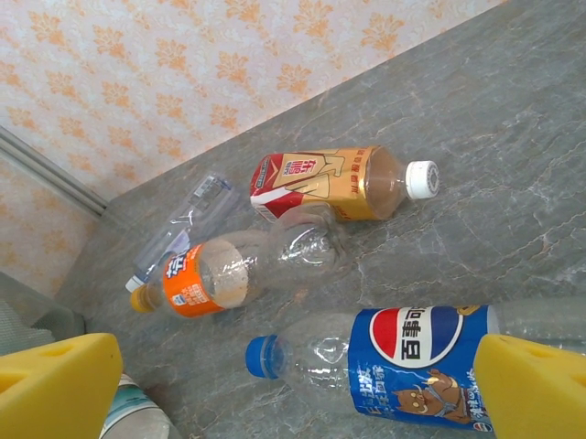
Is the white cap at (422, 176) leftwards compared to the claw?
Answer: no
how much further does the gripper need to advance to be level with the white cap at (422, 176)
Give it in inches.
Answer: 7.6in
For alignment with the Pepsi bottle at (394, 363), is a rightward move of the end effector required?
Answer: yes
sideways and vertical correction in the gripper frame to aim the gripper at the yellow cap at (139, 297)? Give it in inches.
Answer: left 6.8in, down 7.1in
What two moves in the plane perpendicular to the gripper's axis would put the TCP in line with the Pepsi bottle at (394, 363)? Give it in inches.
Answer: right 2.1in, down 3.3in
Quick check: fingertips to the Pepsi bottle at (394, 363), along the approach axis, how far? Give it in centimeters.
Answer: 7.0cm
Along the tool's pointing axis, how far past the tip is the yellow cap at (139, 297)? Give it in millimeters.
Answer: 244mm
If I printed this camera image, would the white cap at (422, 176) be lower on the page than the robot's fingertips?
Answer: no
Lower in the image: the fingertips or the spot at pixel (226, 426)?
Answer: the spot at pixel (226, 426)
